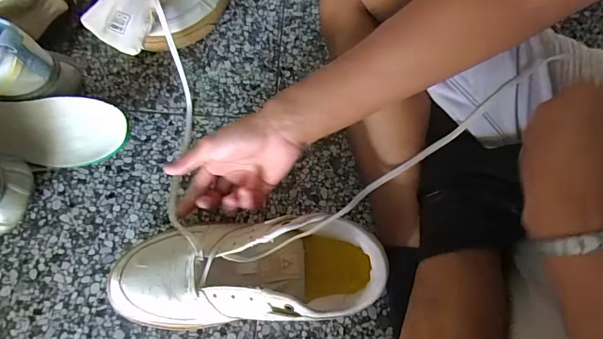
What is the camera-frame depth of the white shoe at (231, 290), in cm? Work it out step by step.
Opposite edges: (107, 288), (388, 267)
True size across the view ≈ 28.6 cm
Apparent size = √((388 − 107)² + (288 − 267)²) = 282 px
Focal length ≈ 410 px
Depth = focal length × true size / apparent size = 410 × 28.6 / 282 = 41.6 cm
